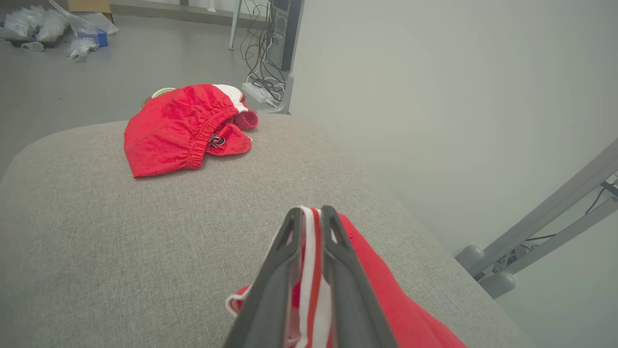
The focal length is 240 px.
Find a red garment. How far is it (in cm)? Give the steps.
Location: (189, 122)
Edge pixels: (125, 149), (248, 108)
Span in the image = √((248 − 125)² + (149 − 108)²) = 130 px
Real span ≈ 17.4 cm
Depth = focal length × real span ÷ span in the image = 240 × 17.4 ÷ 130 = 32.1 cm
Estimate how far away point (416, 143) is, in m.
0.582
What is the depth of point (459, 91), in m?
0.481
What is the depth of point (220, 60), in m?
1.507
